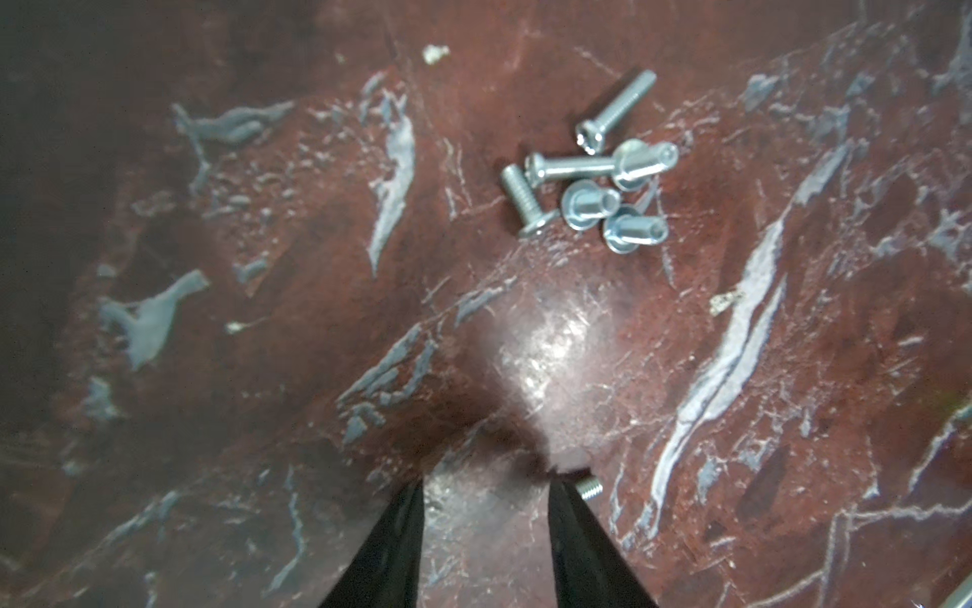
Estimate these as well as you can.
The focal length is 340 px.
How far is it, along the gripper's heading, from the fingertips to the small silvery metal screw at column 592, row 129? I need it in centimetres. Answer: 2.6 cm
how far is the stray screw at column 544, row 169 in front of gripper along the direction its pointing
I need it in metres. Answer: 0.022 m
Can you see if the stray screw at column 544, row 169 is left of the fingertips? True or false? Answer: false
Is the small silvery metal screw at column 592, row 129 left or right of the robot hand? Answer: right
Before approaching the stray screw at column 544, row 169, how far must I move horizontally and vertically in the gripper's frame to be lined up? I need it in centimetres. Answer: right by 1.4 cm, then up by 7.8 cm
